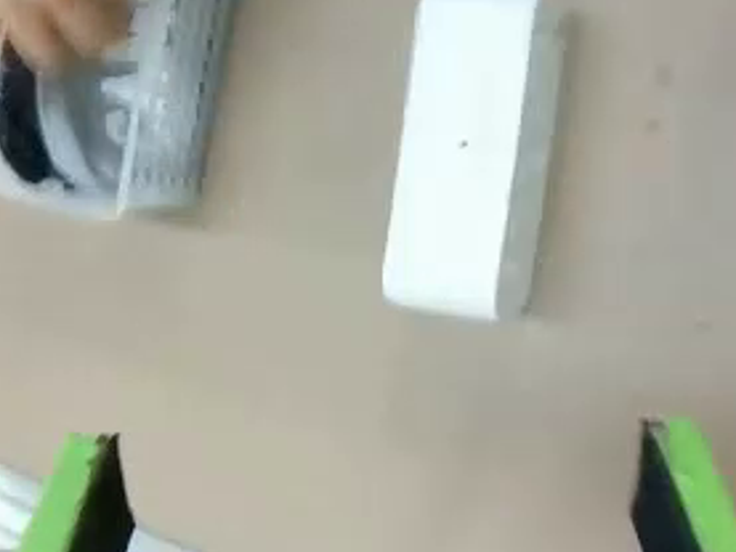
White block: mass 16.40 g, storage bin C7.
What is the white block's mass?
16.40 g

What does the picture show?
A gripper with green and black fingers is over a beige surface that holds a white block and a pale plastic container.

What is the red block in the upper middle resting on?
The block is white, not red, and it rests on a beige surface.

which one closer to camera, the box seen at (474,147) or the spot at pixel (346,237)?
The box seen at (474,147)

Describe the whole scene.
A white, rounded rectangular block lies on a plain beige surface, with a pale plastic basket-like container holding a dark item at the top left. Part of what looks like a hand reaches in at the top left corner. Two green and black gripper fingers show at the bottom corners, and part of a white object is at the bottom left.

